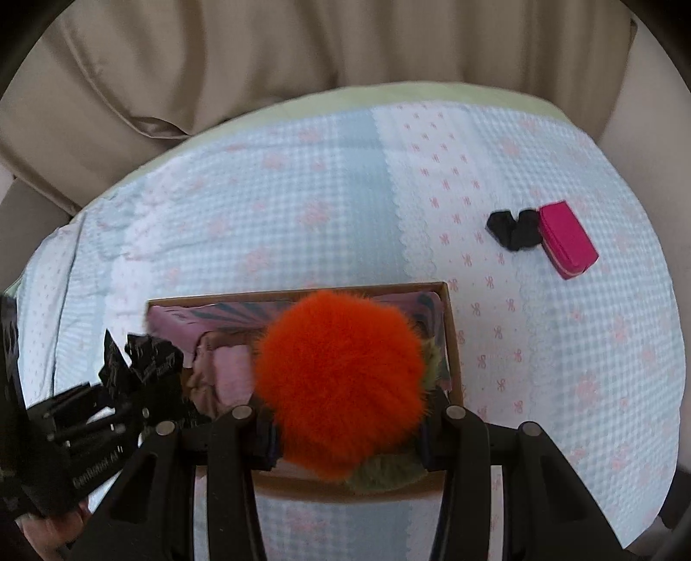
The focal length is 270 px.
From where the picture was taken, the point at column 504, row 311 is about 27.3 cm away.
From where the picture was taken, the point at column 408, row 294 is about 21.3 cm away.
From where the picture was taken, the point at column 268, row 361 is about 9.3 cm away.
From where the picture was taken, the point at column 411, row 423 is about 7.5 cm away.
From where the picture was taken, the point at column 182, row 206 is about 42.9 cm away.
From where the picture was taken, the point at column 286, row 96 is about 52.1 cm away.
